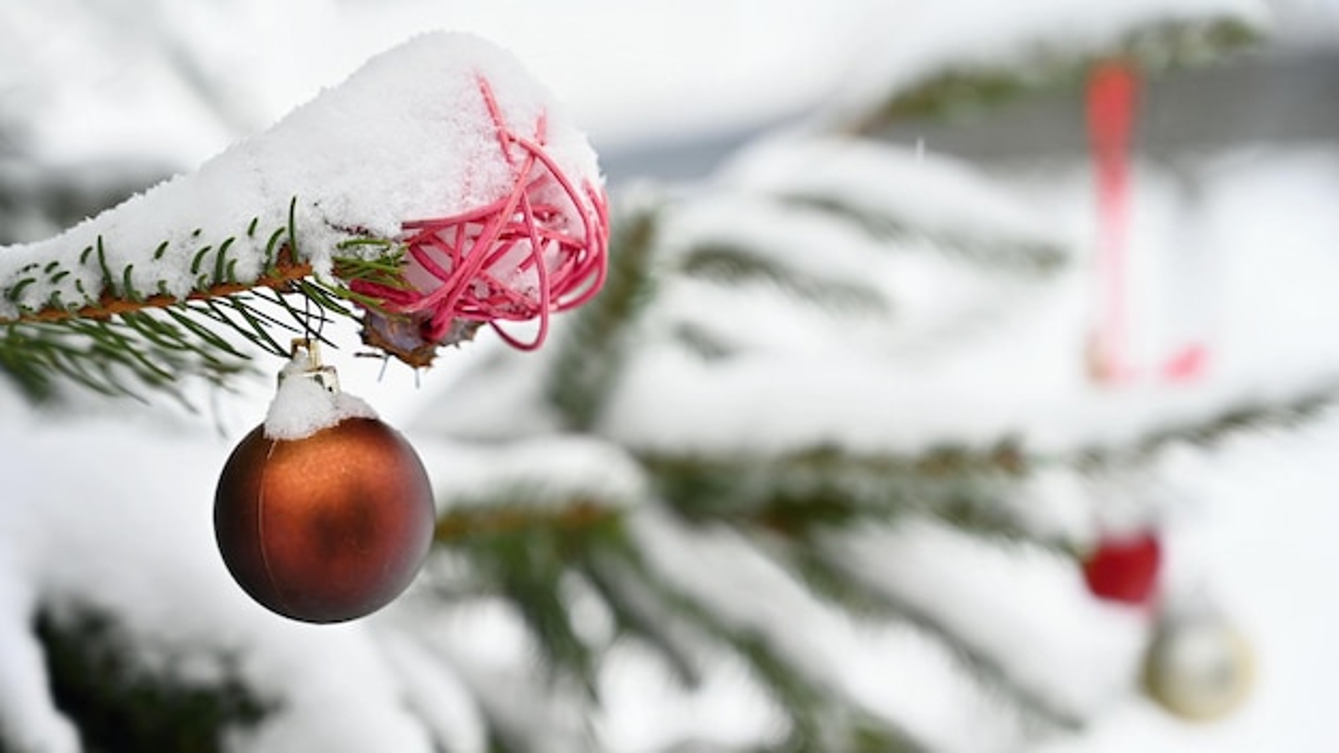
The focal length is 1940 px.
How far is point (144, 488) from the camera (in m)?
0.615
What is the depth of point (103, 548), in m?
0.592
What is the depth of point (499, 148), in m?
0.496
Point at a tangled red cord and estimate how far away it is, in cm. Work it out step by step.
Pixel: (505, 249)
Edge pixels: (392, 313), (593, 185)
Size in pixels = sqrt((593 - 392)^2 + (313 - 185)^2) = 238 px
Physical size: about 6.3 cm
Distance = focal length * physical size / size in pixels = 1940 * 6.3 / 238 = 51.4 cm
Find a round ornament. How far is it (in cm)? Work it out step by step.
Pixel: (321, 505)
Edge pixels: (306, 360), (336, 621)
Size in pixels = sqrt((336 - 306)^2 + (621 - 360)^2) = 263 px
Physical size: about 7.1 cm
Distance = focal length * physical size / size in pixels = 1940 * 7.1 / 263 = 52.4 cm
